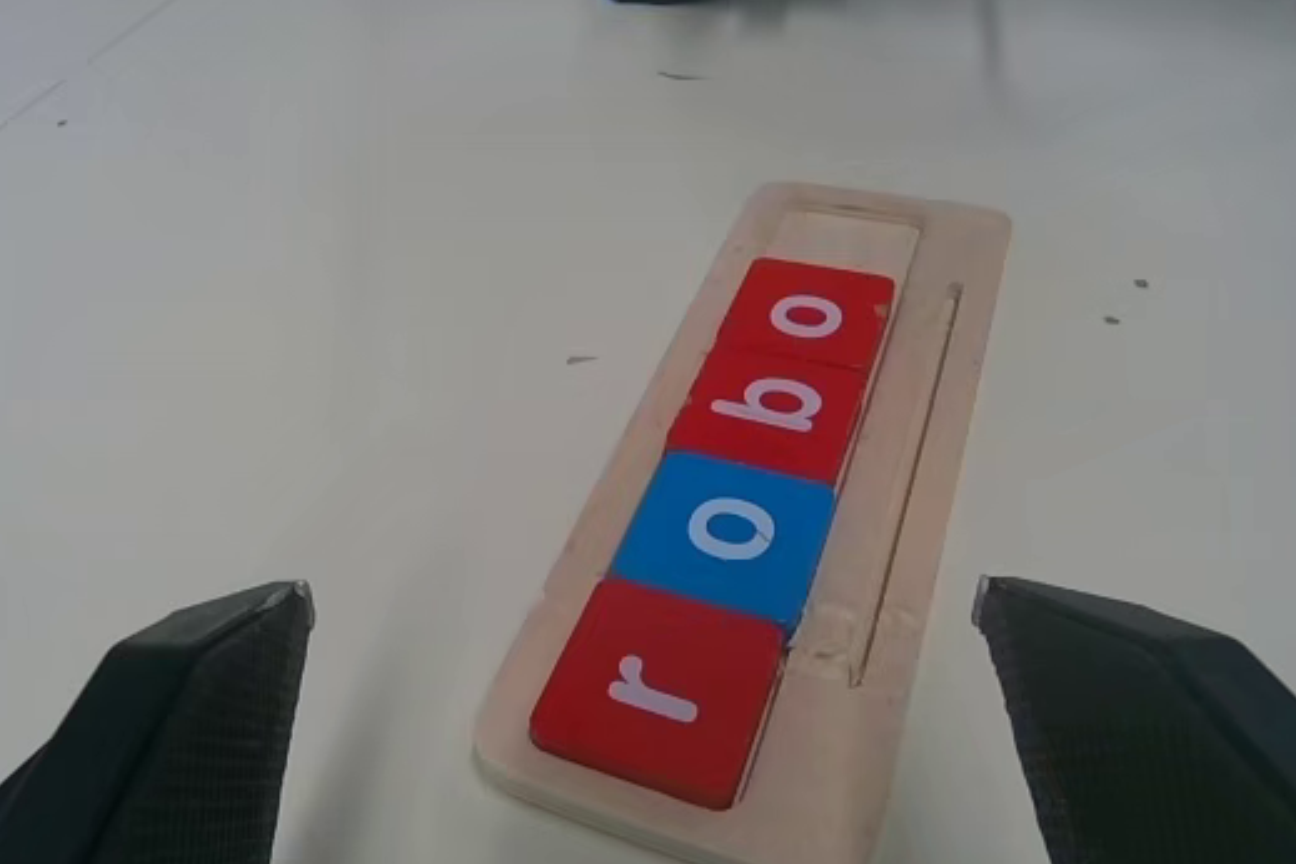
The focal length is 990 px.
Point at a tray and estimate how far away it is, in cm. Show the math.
Pixel: (920, 535)
Edge pixels: (606, 471), (937, 566)
Span in the image = √((937 - 606)² + (566 - 471)²) = 344 px
True span ≈ 5.6 cm
Depth = focal length × true span / span in the image = 990 × 5.6 / 344 = 16.1 cm
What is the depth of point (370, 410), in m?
0.195
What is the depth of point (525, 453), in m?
0.184
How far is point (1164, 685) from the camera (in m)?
0.073
